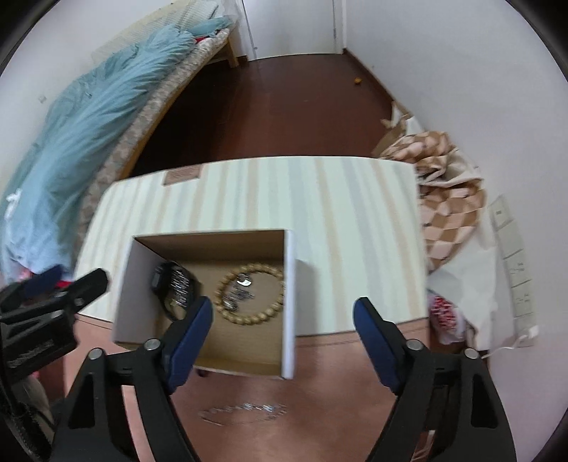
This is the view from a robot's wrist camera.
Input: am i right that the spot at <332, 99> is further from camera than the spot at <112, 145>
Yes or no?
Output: Yes
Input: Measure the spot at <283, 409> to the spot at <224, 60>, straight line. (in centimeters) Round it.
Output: ~251 centimeters
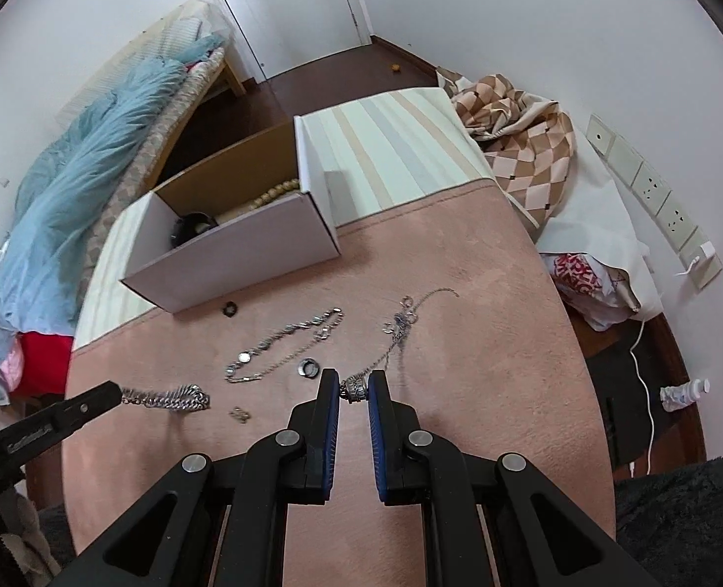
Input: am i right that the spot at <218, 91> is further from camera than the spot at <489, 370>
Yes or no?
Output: Yes
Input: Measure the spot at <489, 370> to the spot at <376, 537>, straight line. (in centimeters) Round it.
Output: ~12 centimeters
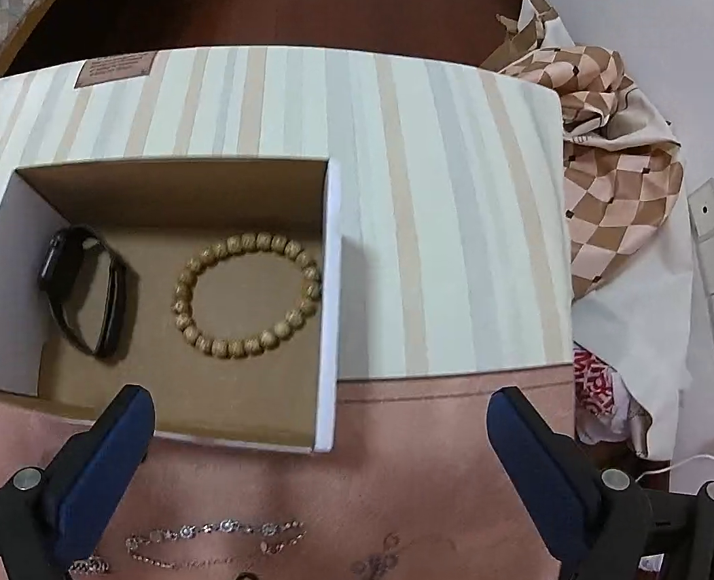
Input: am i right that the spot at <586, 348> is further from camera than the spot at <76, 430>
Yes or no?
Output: Yes
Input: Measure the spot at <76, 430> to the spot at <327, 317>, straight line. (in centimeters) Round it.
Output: ~17 centimeters
